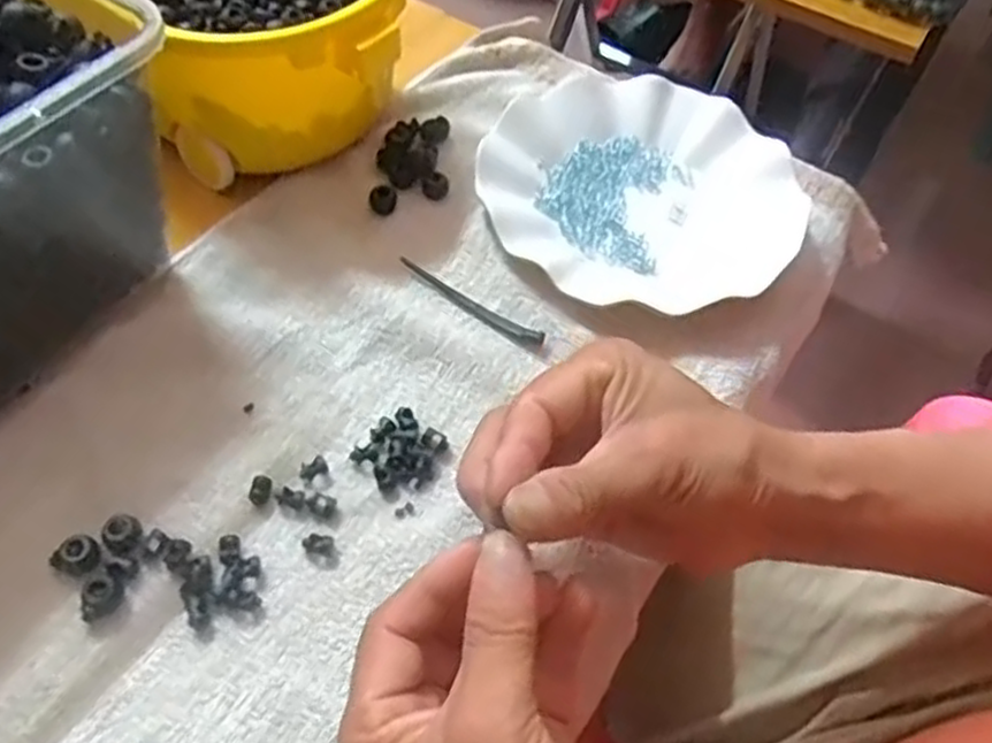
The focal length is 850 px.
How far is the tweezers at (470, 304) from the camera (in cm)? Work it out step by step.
Edges: (400, 261), (544, 340)
Physical size across the view ~ 8.6 cm
Size in pixels = sqrt((544 - 400)**2 + (340 - 261)**2) = 164 px
Distance = focal length * physical size / size in pixels = 850 * 8.6 / 164 = 44.6 cm
